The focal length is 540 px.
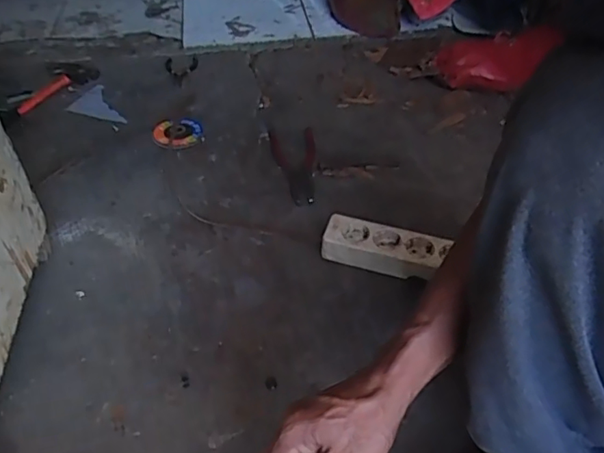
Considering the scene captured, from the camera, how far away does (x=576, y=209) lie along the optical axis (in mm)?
242

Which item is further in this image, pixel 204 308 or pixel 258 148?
pixel 258 148

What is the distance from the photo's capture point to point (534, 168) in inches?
9.86

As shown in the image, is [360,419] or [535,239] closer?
[535,239]

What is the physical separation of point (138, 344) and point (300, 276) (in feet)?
0.741

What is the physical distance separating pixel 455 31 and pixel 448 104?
1.030 feet

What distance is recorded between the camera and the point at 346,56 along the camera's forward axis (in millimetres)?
1172

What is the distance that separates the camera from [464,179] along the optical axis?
0.882m

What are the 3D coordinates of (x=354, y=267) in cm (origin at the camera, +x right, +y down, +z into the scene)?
(7.2, 5.6, 73.9)

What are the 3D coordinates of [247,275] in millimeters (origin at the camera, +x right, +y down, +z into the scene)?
(-75, 67, 741)

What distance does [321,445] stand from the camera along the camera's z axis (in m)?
0.392

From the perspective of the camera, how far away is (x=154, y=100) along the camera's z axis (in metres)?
1.022

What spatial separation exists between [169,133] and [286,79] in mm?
281

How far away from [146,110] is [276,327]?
1.759 ft

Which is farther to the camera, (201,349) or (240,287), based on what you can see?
(240,287)

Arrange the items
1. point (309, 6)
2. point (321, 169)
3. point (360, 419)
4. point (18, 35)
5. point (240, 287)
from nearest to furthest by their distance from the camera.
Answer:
point (360, 419) → point (240, 287) → point (321, 169) → point (18, 35) → point (309, 6)

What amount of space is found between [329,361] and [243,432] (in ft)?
0.416

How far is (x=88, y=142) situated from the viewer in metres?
0.953

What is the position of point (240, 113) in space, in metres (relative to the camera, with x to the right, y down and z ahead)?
(-0.116, -0.213, 1.017)

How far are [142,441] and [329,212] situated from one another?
0.401m

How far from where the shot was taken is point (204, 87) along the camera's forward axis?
3.511 ft

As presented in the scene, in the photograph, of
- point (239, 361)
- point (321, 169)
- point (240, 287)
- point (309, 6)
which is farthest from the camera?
point (309, 6)

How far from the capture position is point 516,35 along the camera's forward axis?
114.7 cm
